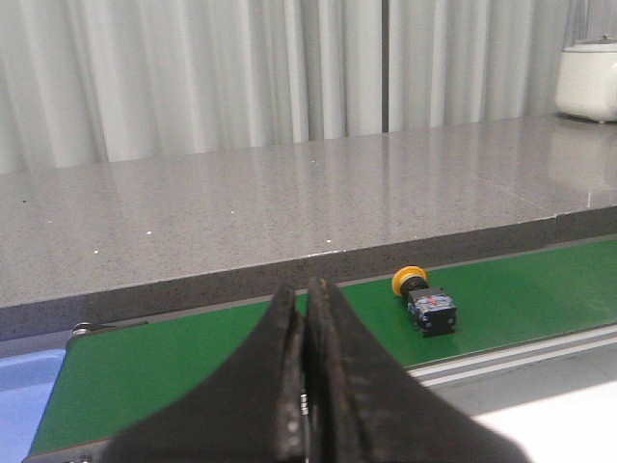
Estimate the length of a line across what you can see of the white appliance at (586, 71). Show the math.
Physical span ≈ 18.8 cm
Edges: (586, 40), (586, 117)
Apparent span = 117 - 40 = 77 px
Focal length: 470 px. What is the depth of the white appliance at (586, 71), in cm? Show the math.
Distance = focal length * physical span / apparent span = 470 * 18.8 / 77 = 114.8 cm
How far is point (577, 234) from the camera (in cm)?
65.5
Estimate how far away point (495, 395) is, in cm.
46.6
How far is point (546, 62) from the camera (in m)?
1.304
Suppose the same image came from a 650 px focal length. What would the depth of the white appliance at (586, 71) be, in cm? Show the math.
Distance = focal length * physical span / apparent span = 650 * 18.8 / 77 = 158.7 cm
